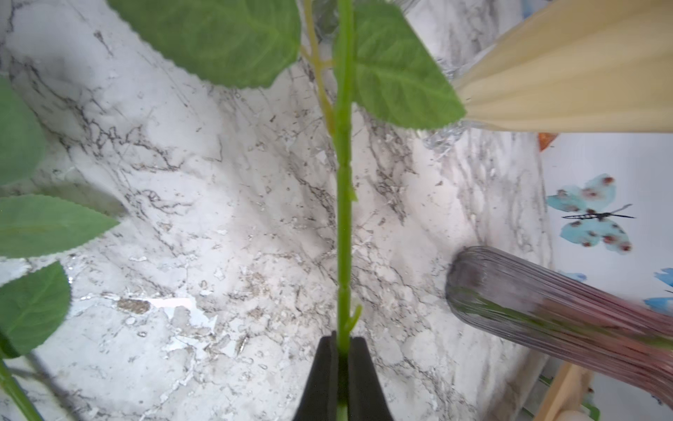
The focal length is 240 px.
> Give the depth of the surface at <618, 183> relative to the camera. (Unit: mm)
Maybe 374 mm.
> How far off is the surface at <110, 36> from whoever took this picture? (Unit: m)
0.133 m from the camera.
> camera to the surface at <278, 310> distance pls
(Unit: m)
Somewhere near 0.205 m.
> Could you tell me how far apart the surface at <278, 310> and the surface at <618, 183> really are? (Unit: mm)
Around 539 mm, point to point.
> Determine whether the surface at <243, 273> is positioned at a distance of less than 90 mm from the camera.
no
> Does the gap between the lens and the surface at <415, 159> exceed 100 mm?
yes
